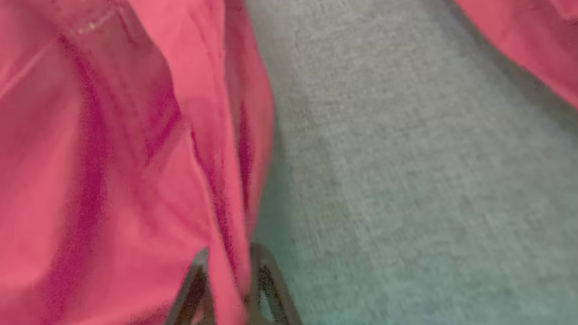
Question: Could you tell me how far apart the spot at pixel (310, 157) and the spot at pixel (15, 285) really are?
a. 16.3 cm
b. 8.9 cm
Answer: b

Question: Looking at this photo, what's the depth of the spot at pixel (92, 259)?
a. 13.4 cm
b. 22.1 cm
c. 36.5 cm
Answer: a

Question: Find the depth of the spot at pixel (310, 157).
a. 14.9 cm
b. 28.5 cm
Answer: a

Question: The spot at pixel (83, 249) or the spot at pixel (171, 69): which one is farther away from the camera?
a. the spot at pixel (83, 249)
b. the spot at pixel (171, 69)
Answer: b

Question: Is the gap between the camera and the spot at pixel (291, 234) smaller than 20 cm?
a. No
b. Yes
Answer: b

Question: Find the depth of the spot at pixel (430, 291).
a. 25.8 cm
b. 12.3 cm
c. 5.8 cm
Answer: b

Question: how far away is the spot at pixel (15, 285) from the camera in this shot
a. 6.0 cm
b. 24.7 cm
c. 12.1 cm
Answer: c

